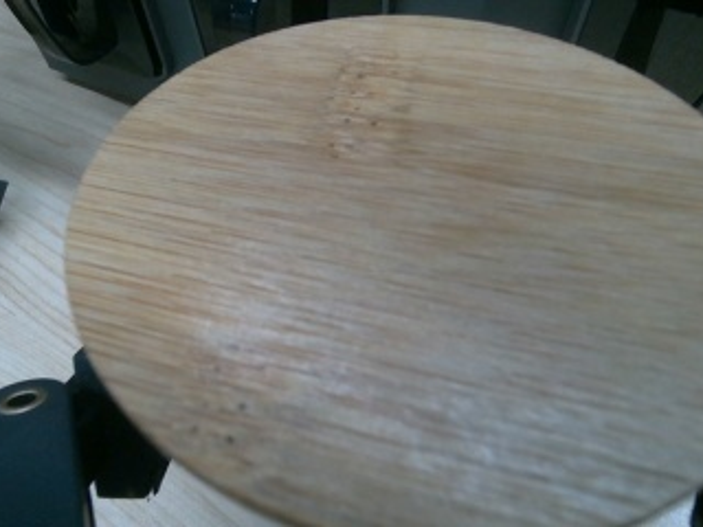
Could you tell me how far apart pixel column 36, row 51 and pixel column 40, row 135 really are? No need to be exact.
Best guess: 94 mm.

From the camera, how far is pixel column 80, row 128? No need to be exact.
Somewhere near 256 mm.

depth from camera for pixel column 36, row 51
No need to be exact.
That's 303 mm.

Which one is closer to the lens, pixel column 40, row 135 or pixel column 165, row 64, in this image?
Pixel column 165, row 64, by the look of it.

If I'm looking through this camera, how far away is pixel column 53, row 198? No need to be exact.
Maybe 224 mm.

